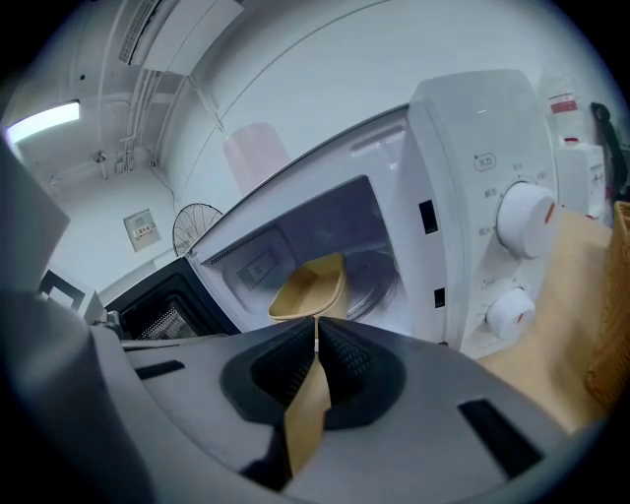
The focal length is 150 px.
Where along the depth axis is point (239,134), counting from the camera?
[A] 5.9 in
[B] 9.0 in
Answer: A
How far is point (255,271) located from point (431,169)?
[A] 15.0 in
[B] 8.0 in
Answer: A
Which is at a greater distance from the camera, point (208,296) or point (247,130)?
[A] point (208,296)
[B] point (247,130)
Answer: A
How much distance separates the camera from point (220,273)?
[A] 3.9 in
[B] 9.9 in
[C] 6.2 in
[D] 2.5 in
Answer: B
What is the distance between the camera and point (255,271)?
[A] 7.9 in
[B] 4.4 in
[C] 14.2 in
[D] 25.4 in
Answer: C
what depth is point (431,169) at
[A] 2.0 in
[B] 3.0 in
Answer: B
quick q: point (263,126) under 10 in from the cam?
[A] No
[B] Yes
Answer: B
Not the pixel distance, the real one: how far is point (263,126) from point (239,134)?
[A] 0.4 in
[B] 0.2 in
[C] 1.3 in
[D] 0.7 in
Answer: C
